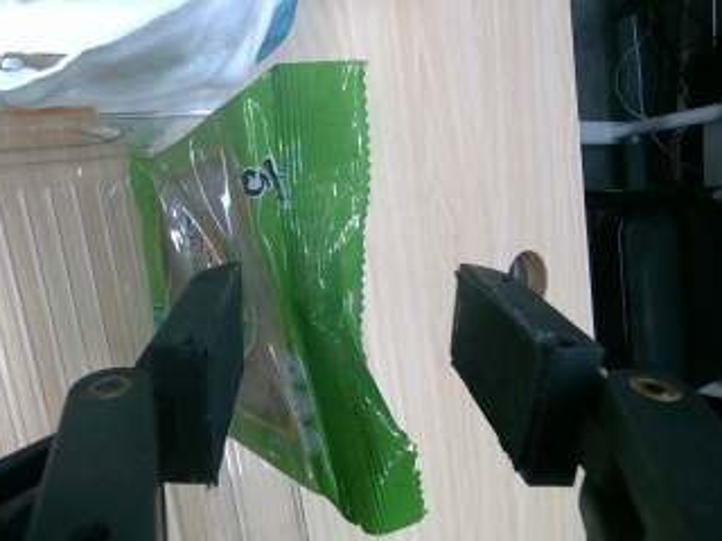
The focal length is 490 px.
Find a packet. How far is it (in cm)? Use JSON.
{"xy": [251, 192], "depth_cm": 11.7}
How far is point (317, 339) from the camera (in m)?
0.11
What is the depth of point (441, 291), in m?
0.33
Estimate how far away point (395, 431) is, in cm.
11.6
